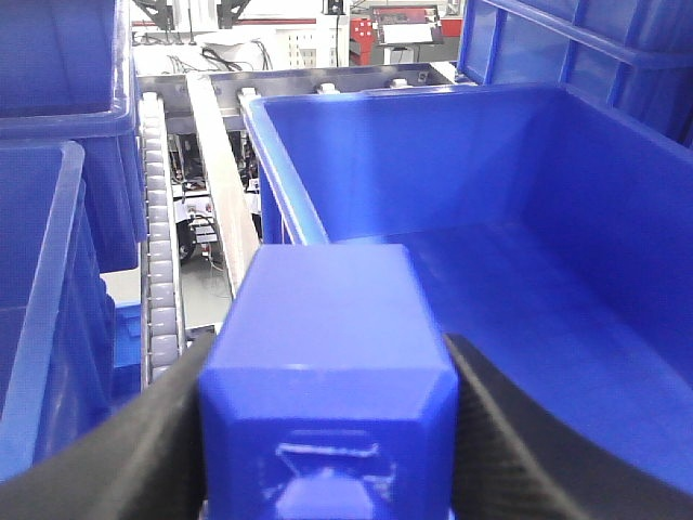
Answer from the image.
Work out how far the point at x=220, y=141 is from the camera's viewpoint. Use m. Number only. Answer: 0.741
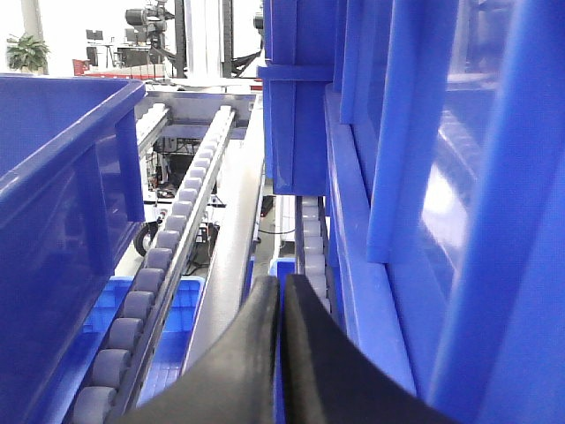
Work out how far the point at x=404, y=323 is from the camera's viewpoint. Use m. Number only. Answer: 0.174
